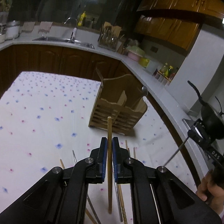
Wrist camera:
Pixel [162, 40] sits 982mm from the camera.
The depth of the spoon at [145, 91] is 341mm.
The white cloth at [32, 120] has a depth from the camera of 259mm.
